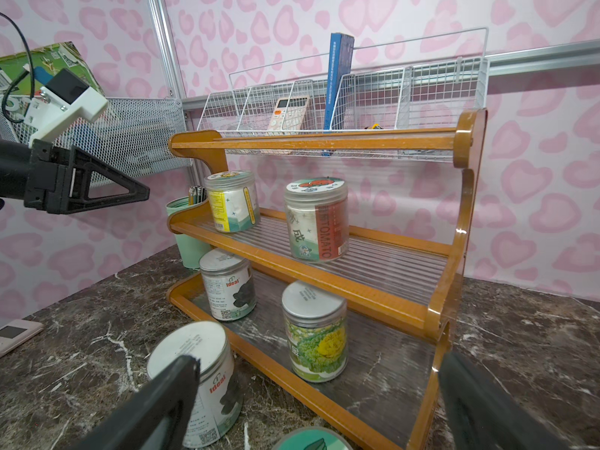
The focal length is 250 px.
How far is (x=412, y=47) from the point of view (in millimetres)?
478

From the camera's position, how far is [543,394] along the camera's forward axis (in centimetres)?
29.2

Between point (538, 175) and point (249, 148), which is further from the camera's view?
point (538, 175)

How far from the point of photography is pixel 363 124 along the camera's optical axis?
544 millimetres

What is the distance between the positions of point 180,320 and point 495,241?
2.135 ft

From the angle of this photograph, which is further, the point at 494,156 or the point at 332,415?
the point at 494,156

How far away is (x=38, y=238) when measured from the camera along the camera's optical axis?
24.37 inches

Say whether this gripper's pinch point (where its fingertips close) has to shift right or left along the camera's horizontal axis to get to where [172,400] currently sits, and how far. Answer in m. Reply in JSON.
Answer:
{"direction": "left", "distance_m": 0.047}

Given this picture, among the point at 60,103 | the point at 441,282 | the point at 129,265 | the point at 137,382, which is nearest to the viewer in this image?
the point at 441,282

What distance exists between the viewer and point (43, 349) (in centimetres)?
47.7

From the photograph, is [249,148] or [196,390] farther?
[249,148]

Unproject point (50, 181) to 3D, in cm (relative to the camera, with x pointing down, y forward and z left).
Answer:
(-4.3, 28.3, 26.2)

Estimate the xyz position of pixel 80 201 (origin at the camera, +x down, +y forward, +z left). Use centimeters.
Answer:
(-2.4, 29.2, 24.0)

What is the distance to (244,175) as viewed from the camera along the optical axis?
43.4cm

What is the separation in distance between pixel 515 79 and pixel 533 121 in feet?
0.244

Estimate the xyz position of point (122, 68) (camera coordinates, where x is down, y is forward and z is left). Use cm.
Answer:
(-39.3, 71.0, 47.6)

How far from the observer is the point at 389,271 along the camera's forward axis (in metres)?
0.289

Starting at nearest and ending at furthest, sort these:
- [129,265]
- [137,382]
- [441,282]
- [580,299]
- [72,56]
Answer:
[441,282]
[137,382]
[580,299]
[72,56]
[129,265]

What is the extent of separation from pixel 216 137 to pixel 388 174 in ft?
1.276

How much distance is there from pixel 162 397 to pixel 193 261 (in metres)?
0.651

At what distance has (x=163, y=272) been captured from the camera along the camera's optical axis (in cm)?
68.1

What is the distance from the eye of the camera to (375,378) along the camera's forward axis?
13.37 inches

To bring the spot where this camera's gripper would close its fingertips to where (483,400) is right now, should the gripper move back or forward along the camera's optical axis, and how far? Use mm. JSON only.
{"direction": "back", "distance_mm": 28}

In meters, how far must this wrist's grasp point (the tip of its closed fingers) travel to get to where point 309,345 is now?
0.231

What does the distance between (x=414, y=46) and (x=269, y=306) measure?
1.799 ft

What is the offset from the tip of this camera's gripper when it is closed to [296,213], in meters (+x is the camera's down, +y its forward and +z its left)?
(-0.064, 0.215, 0.010)

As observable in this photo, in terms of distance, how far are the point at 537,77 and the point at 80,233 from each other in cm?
102.3
